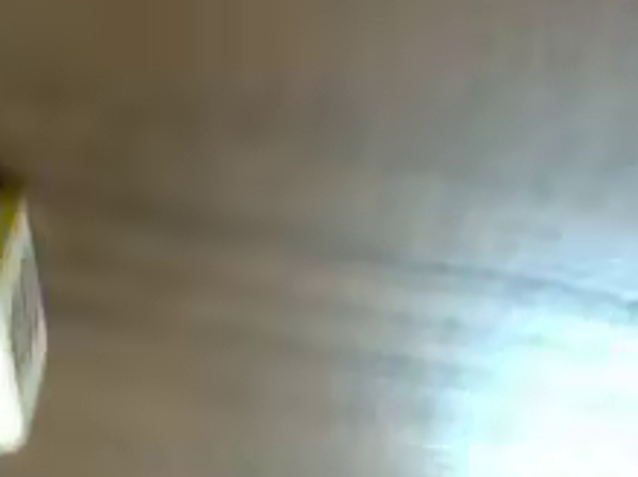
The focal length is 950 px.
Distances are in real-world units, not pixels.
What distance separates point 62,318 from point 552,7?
9.8cm

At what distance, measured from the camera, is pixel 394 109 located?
0.162 meters

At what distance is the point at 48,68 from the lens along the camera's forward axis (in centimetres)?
15.0

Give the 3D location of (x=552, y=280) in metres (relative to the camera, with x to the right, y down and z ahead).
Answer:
(0.039, 0.007, 0.180)

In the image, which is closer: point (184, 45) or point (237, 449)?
point (184, 45)

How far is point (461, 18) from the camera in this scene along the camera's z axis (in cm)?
15.6

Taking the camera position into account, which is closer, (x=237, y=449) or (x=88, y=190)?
(x=88, y=190)

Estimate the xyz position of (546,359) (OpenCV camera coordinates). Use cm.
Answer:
(4.0, 2.2, 18.8)

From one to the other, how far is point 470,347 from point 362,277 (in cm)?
2.5

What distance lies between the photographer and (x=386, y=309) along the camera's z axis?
179 millimetres

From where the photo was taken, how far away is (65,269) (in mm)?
167

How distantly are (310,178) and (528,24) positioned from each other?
4.1 cm

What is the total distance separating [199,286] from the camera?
17.2 centimetres

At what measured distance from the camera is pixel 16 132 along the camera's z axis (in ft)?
0.505

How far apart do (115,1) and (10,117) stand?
0.027m

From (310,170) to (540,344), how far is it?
0.182 feet

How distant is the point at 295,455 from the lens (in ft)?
0.629

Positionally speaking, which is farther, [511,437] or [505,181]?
[511,437]

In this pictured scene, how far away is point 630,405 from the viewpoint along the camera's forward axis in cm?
19.5

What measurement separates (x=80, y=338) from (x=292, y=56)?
0.215ft

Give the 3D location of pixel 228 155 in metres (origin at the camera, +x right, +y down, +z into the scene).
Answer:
(-0.016, -0.014, 0.161)
